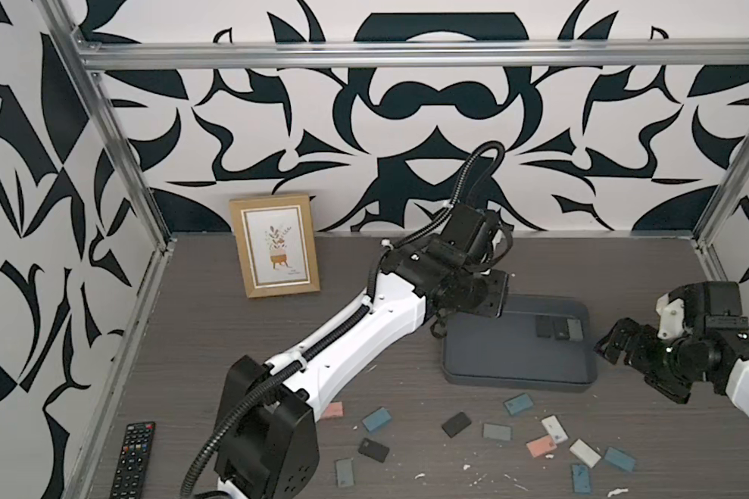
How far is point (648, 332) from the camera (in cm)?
78.9
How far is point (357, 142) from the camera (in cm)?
110.1
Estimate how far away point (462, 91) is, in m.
1.008
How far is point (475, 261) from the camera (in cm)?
70.1
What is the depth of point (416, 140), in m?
1.093
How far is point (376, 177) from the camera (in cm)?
115.8
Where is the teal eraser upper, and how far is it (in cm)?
(516, 403), 97.6 cm
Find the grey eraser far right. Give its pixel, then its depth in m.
(613, 456), 0.918 m
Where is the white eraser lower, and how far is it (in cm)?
(585, 453), 92.2 cm
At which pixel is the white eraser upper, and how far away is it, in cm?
(553, 428), 94.9 cm
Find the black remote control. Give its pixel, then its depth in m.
(138, 439), 0.921 m
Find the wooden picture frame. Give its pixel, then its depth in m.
(277, 247), 1.080 m
